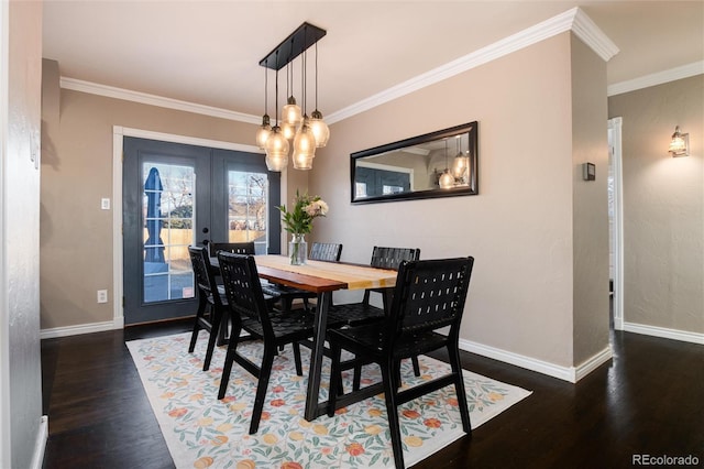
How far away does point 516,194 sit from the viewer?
108 inches

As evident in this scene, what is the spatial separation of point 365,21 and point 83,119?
296cm

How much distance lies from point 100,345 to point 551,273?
147 inches

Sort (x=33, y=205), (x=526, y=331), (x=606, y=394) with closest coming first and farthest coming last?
1. (x=33, y=205)
2. (x=606, y=394)
3. (x=526, y=331)

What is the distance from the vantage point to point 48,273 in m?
3.36

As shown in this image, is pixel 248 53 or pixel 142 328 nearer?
pixel 248 53

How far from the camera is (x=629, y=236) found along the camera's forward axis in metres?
3.59

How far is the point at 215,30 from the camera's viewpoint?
8.57 ft

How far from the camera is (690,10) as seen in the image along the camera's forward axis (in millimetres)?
2375

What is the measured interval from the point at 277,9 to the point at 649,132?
11.7ft

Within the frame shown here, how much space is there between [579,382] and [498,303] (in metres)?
0.73

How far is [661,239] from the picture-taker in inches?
133

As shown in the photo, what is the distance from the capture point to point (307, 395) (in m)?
1.91

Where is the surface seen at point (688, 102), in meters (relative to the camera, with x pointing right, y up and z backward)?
(3.03, 1.19, -3.23)

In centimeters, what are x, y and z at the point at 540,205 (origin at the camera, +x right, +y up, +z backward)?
(137, 21, -260)

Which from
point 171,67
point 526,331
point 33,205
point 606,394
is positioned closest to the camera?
point 33,205

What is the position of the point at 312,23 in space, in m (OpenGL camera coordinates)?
(-0.28, 1.49, -2.53)

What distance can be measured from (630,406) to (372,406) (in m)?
1.49

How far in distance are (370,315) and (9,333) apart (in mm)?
1783

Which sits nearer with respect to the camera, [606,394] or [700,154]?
[606,394]

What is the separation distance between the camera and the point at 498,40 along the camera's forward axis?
274 centimetres

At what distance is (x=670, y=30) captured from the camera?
2613mm

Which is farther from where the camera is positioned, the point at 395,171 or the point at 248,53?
the point at 395,171
